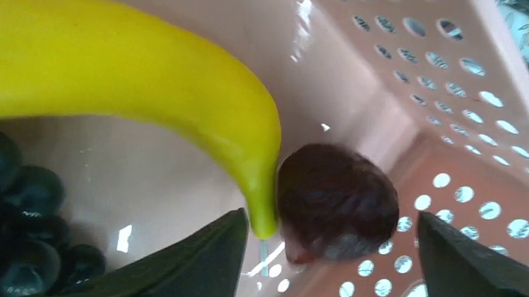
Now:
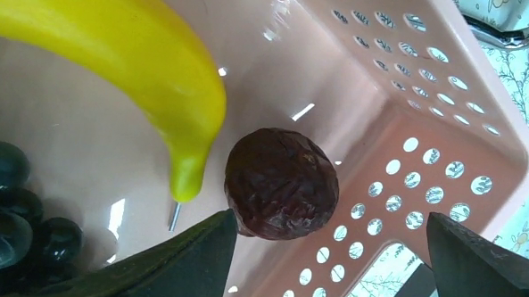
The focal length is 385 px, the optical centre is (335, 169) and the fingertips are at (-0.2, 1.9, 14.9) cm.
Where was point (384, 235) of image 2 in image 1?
[414, 274]
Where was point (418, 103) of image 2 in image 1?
[453, 139]
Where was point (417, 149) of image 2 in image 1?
[448, 185]
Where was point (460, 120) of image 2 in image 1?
[499, 160]
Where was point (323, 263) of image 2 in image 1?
out of view
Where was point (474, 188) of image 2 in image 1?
[510, 231]
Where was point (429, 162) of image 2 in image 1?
[462, 201]
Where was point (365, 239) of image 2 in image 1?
[393, 276]
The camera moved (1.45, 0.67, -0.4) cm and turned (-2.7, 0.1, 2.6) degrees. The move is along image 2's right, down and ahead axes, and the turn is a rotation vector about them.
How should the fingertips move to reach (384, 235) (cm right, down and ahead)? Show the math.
Same point in image 1: (414, 274)
Lens distortion: small
With the camera's turn undone = (414, 274) rotated by (2.7, -0.1, -2.6) degrees = (417, 251)
Shift in x = 417 − 384 = 33 px
Pixels from centre = 417 − 335 = 82 px
Depth = (focal length × move right − pixels from centre × move ahead) / shift = (385 × 1.45 − 82 × (-0.4)) / 33 = (558.25 − (-32.8)) / 33 = 591.05 / 33 = 17.9 cm
Right of the camera = (x − centre x) × depth / focal length = (384 − 335) × 17.9 / 385 = 2.3 cm
Down from the camera = (y − centre y) × depth / focal length = (235 − 169) × 17.9 / 385 = 3.1 cm
Offset = (right, down, depth) − fingertips = (2.3, 3.1, 17.9) − (-0.2, 1.9, 14.9) = (2.5, 1.2, 3.0) cm
Would closing now pinch that exact spot? no
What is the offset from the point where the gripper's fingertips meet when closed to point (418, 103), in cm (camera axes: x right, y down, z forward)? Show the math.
Same point in image 1: (453, 139)
Lens distortion: small
With the camera's turn undone = (453, 139) rotated by (2.7, -0.1, -2.6) degrees = (451, 115)
Shift in x = 451 − 418 = 33 px
Pixels from centre = 451 − 335 = 116 px
Depth = (focal length × move right − pixels from centre × move ahead) / shift = (385 × 1.45 − 116 × (-0.4)) / 33 = (558.25 − (-46.4)) / 33 = 604.65 / 33 = 18.3 cm
Right of the camera = (x − centre x) × depth / focal length = (418 − 335) × 18.3 / 385 = 3.9 cm
Down from the camera = (y − centre y) × depth / focal length = (103 − 169) × 18.3 / 385 = -3.1 cm
Offset = (right, down, depth) − fingertips = (3.9, -3.1, 18.3) − (-0.2, 1.9, 14.9) = (4.1, -5.0, 3.4) cm
Would closing now pinch that exact spot? no
